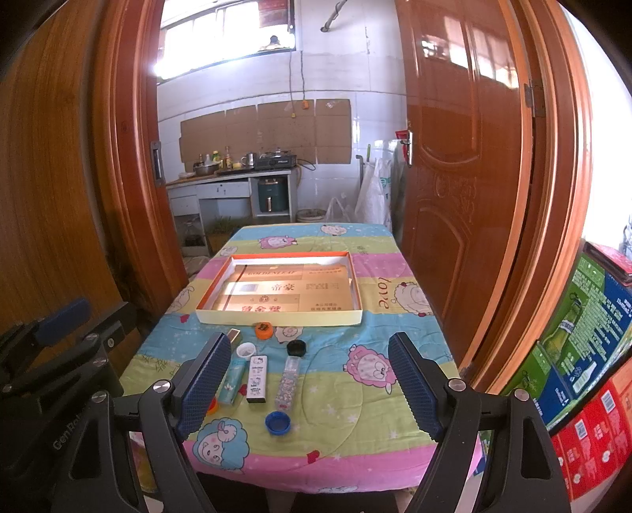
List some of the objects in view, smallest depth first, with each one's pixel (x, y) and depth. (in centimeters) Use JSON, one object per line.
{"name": "blue plastic cap", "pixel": [277, 423], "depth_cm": 25.3}
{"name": "clear plastic tube", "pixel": [284, 398], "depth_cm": 27.3}
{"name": "small white box", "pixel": [256, 380], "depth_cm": 30.6}
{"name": "white plastic cap", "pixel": [245, 350], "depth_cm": 35.6}
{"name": "black plastic cap", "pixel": [296, 347], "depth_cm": 36.0}
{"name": "orange plastic cap", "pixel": [263, 330], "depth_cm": 39.4}
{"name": "shallow cardboard box", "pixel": [205, 315], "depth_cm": 41.3}
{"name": "white plastic bag", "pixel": [384, 167], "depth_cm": 154.4}
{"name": "white plastic bag", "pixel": [330, 217], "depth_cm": 160.8}
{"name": "white plastic bag", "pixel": [371, 208], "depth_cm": 165.3}
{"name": "black gas stove", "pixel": [278, 159], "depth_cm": 175.5}

